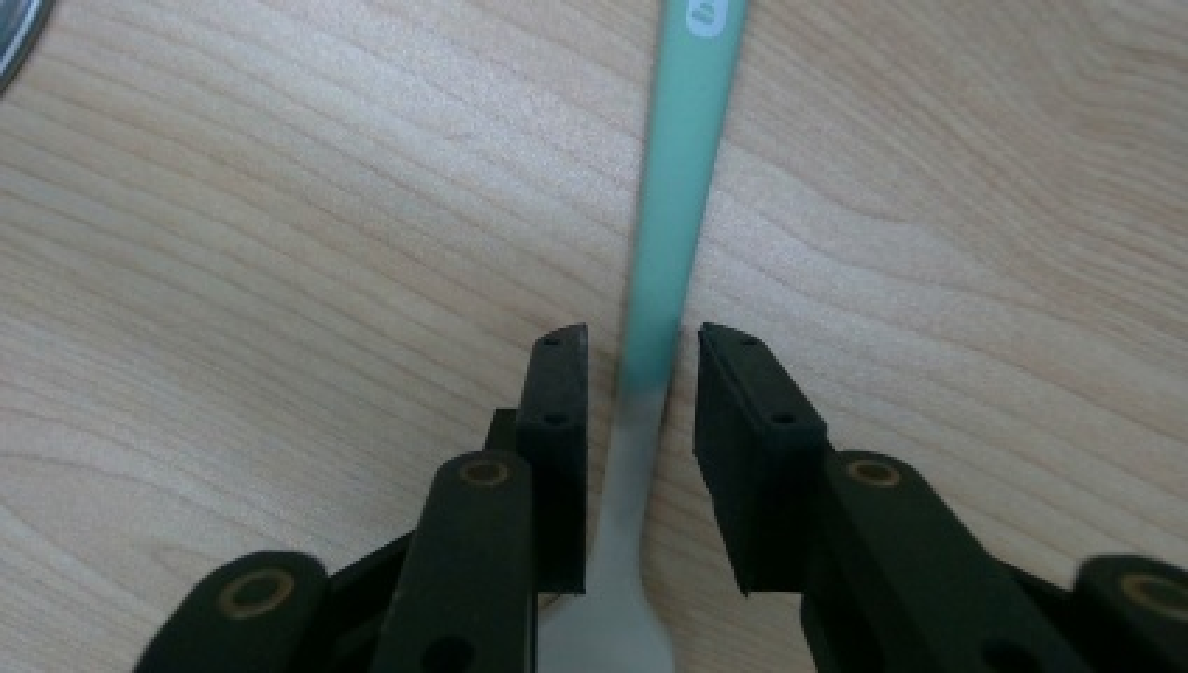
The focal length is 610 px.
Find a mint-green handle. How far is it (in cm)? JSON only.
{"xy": [690, 46], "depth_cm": 10.9}
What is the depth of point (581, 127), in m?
0.116
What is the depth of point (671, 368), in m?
0.122
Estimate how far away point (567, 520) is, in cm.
7.5
